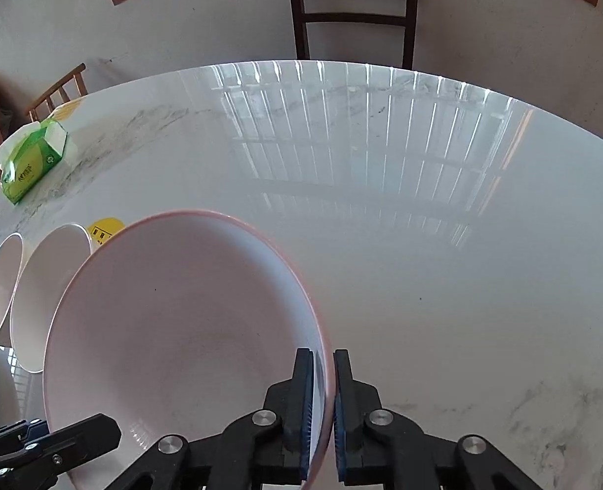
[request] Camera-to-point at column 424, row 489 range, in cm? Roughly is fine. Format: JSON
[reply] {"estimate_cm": 5}
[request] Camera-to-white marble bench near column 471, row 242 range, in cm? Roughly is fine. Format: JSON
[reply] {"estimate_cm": 19}
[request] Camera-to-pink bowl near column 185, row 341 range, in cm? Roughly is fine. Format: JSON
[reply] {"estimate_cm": 16}
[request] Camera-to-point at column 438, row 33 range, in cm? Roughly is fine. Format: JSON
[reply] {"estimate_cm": 64}
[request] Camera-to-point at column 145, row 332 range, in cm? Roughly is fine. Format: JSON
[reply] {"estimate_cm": 16}
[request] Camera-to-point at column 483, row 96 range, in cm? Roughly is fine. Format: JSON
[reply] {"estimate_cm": 27}
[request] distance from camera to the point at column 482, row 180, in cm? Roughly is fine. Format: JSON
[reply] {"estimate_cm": 21}
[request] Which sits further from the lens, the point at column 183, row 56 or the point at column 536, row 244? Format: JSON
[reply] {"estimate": "point at column 183, row 56"}
